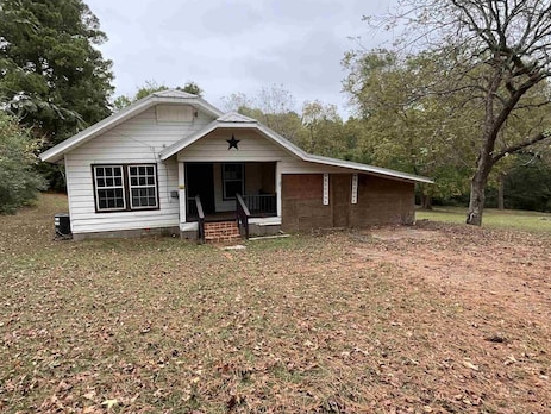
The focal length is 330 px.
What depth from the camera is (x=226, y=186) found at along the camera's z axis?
13445 millimetres

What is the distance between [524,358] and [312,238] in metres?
7.54

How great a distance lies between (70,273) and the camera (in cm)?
678

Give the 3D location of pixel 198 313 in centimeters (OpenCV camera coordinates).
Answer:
(-119, 162, 491)

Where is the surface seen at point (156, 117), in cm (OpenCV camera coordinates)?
(-402, -300, 1084)

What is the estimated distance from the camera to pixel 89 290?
5.73 m

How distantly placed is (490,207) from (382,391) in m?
35.7

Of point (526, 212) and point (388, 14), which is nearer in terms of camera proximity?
point (388, 14)

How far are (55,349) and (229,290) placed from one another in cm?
288

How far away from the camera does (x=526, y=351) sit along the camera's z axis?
409 cm

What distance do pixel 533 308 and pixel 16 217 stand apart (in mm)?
18682

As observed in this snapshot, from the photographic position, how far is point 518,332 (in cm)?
460

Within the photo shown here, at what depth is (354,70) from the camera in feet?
82.6

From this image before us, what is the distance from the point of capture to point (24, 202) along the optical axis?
697 inches

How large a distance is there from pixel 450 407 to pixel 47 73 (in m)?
32.2

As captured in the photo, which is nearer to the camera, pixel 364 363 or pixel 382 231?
pixel 364 363

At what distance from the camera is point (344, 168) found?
12579mm

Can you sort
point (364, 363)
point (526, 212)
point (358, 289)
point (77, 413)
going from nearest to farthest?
point (77, 413) → point (364, 363) → point (358, 289) → point (526, 212)

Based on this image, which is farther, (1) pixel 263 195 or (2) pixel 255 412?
(1) pixel 263 195

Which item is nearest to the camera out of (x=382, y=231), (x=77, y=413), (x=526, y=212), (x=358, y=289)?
(x=77, y=413)

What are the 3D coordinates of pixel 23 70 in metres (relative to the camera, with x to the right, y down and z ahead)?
(-18.42, -9.92, 22.74)

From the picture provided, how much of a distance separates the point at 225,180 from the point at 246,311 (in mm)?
8904

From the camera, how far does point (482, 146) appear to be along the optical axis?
48.2 feet
